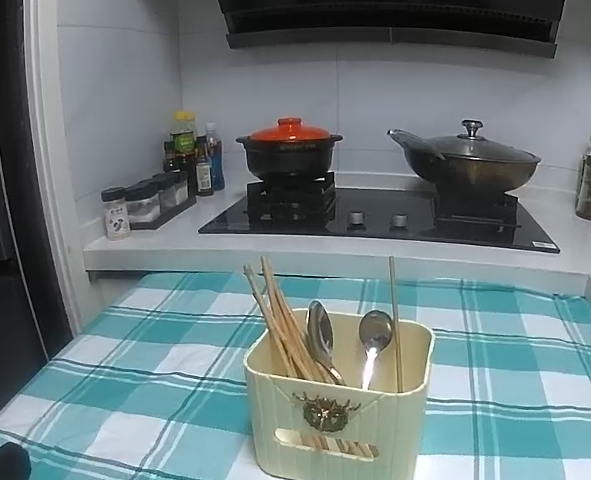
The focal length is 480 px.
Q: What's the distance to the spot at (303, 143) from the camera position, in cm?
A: approximately 105 centimetres
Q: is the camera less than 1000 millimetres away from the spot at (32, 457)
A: yep
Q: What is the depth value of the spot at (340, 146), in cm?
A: approximately 136 centimetres
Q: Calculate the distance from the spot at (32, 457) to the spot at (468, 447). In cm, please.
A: approximately 49 centimetres
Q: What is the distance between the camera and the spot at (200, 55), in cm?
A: approximately 136 centimetres
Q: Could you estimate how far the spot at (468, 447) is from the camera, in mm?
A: approximately 436 millimetres
